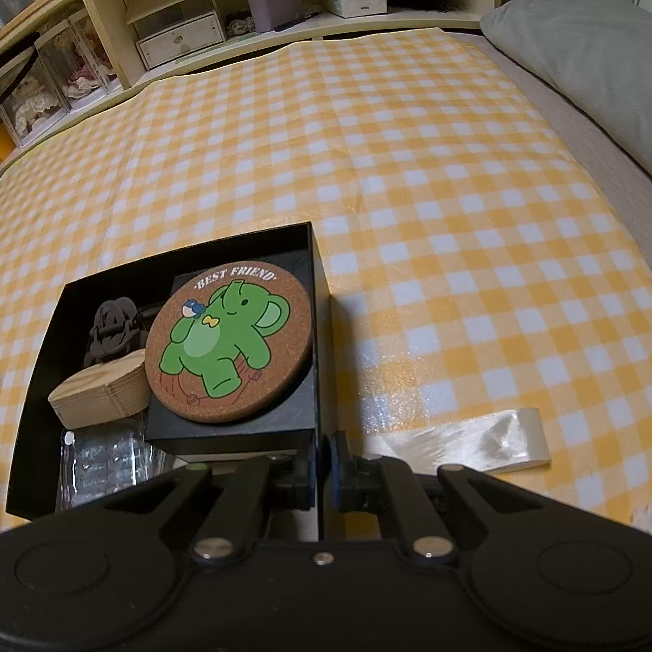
[request] Would you say the cork coaster near [227, 342] is wider than 5 centimetres? Reply YES or NO.
[reply] YES
[request] distance from the green elephant near [241, 313] to the cork coaster near [227, 342]? Give it in cm.
[reply] 1.8 centimetres
[request] I want to know how far the green elephant is from the camera. Give it in cm.
[reply] 19.3 centimetres
[request] If I'm looking through this camera, how far away is the wooden block near [113, 390]? Give it in cm.
[reply] 18.3 centimetres
